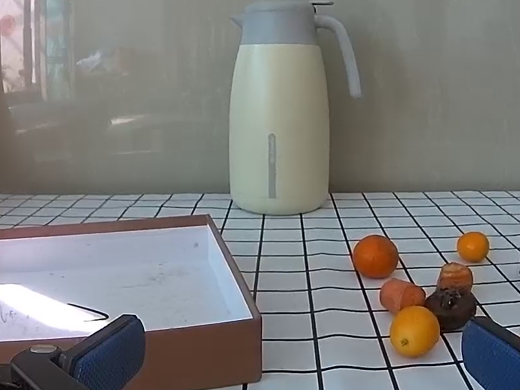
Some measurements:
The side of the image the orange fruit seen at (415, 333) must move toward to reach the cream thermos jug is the left.
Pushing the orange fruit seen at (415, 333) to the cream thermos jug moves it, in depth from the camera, farther
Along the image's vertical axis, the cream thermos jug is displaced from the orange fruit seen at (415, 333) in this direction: up.
